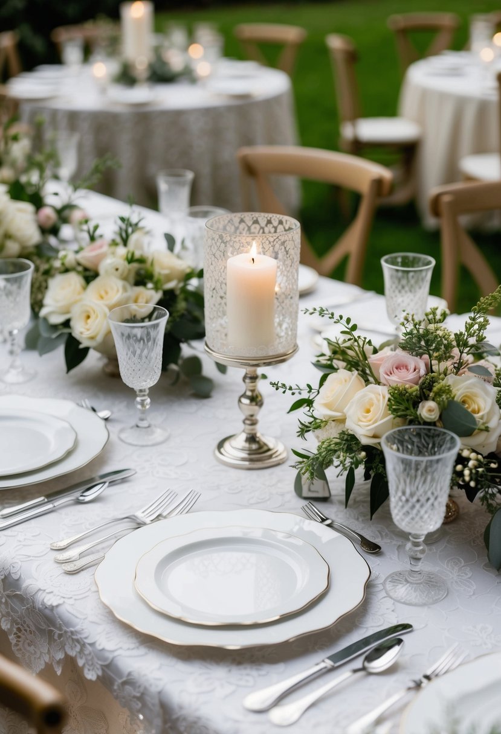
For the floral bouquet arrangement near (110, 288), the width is 0.25 m.
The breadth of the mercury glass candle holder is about 0.12 m.
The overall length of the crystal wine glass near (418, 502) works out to 0.19 m.
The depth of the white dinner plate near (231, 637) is 1.38 m.
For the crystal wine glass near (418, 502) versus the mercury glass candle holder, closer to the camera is the crystal wine glass.
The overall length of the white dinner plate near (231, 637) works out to 0.29 m.
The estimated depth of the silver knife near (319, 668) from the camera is 1.35 m.
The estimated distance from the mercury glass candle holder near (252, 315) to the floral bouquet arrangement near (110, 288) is 0.31 m.
